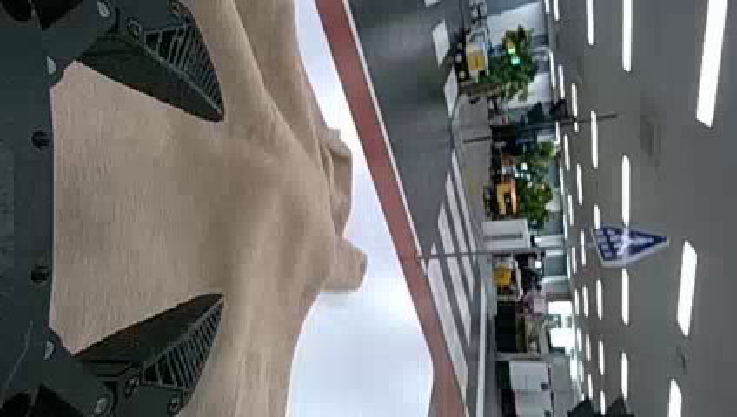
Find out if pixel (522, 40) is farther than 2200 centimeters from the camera No
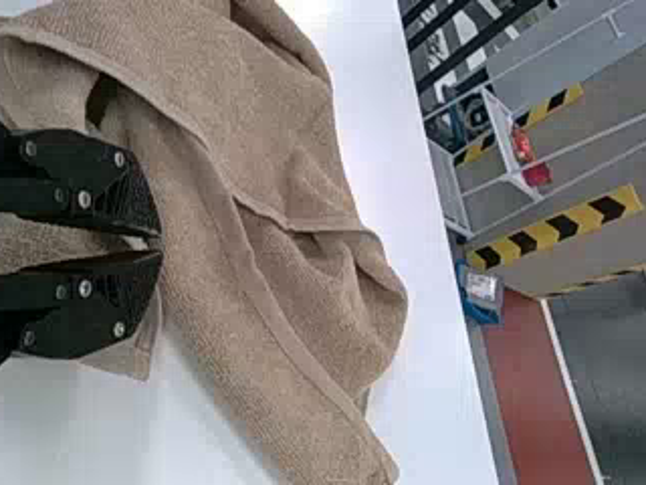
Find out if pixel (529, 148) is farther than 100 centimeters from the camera Yes
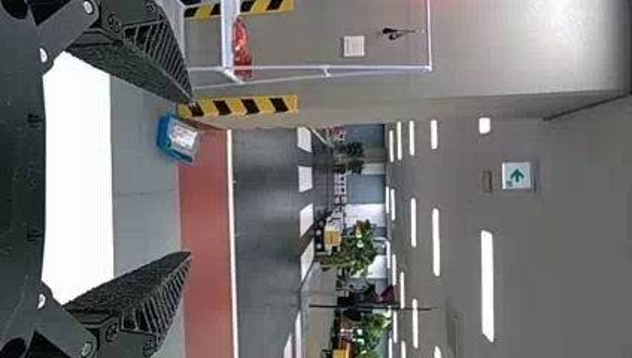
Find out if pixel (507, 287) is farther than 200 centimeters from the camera Yes
